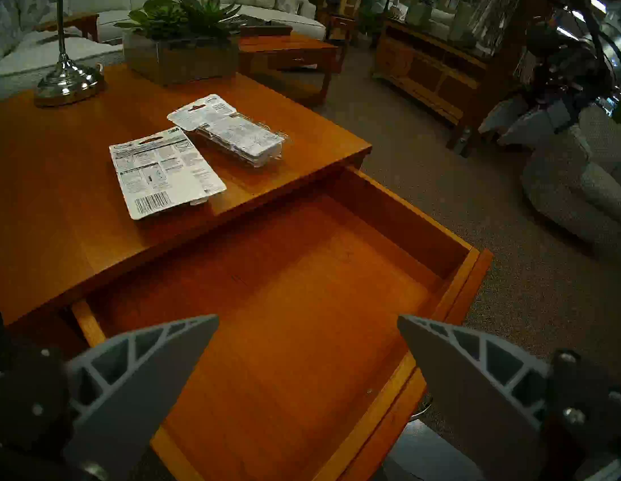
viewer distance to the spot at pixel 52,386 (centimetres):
5
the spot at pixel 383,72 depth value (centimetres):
304
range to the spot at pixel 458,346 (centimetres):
7
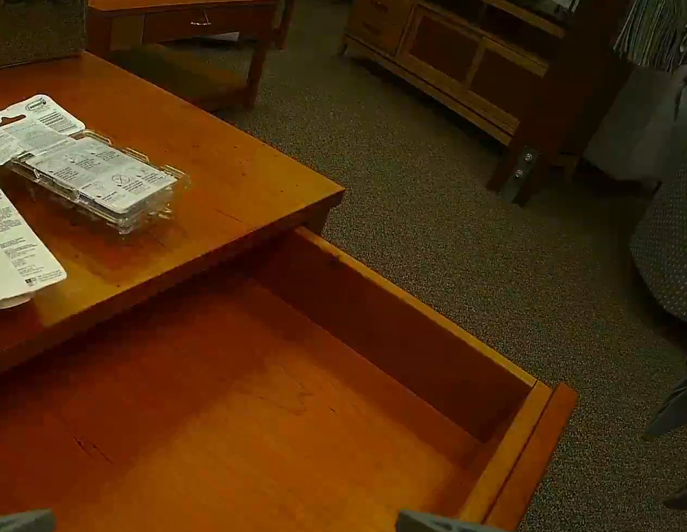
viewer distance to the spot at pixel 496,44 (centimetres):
278
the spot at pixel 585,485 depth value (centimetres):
122
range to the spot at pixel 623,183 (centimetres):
327
